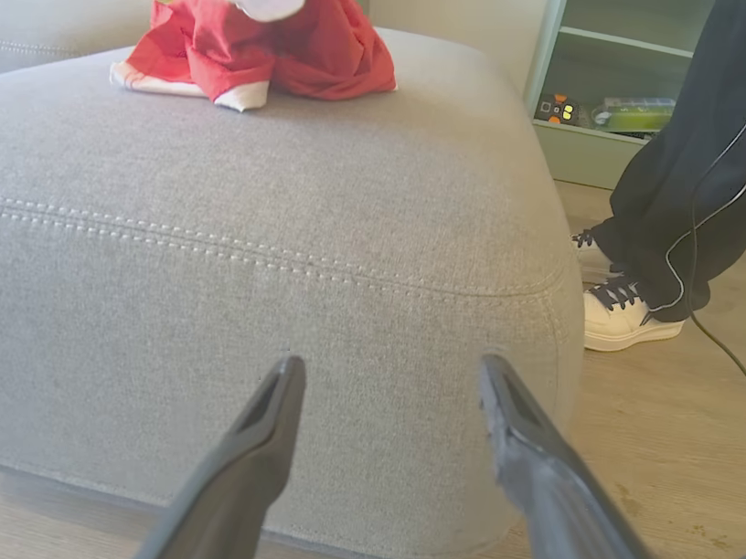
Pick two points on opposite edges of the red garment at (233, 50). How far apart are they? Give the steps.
Real size ≈ 19.2 cm
Endpoints: (134, 50), (387, 50)
Size in pixels = 387 − 134 = 253 px
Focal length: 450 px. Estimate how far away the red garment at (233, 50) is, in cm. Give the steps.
Distance from the camera = focal length × real size ÷ size in pixels = 450 × 19.2 ÷ 253 = 34.2 cm
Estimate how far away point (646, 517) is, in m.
0.53
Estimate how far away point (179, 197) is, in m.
0.24
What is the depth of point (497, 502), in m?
0.30
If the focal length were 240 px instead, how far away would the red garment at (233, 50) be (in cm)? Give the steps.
Distance from the camera = focal length × real size ÷ size in pixels = 240 × 19.2 ÷ 253 = 18.2 cm
